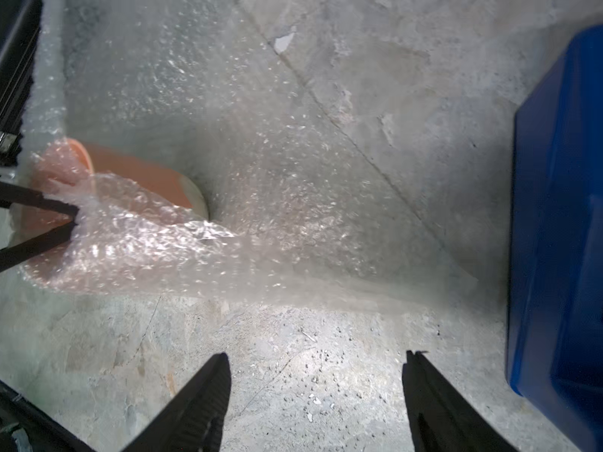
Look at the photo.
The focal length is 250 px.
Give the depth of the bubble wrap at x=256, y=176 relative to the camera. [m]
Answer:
roughly 0.223 meters
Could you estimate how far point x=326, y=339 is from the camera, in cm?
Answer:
roughly 18.9 centimeters
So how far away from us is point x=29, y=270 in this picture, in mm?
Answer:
roughly 168 millimeters
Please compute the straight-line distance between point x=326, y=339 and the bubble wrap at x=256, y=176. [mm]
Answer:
roughly 137 millimeters
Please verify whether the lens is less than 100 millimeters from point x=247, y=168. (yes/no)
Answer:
no
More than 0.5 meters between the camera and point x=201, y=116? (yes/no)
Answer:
no
